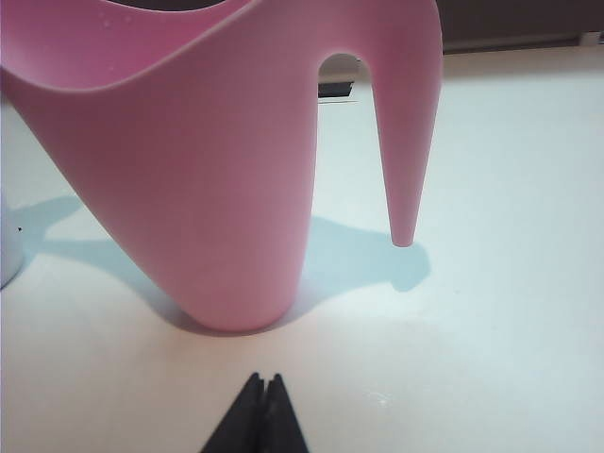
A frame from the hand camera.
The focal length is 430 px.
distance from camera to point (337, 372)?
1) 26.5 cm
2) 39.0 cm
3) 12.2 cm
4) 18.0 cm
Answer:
1) 26.5 cm
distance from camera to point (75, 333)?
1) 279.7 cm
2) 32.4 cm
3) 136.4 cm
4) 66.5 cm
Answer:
2) 32.4 cm
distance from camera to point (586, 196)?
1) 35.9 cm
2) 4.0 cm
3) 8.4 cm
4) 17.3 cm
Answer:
1) 35.9 cm
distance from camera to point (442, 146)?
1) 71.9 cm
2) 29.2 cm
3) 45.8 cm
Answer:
3) 45.8 cm
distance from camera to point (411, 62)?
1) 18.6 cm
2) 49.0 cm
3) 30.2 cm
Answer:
1) 18.6 cm
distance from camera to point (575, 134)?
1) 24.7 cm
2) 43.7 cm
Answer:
2) 43.7 cm
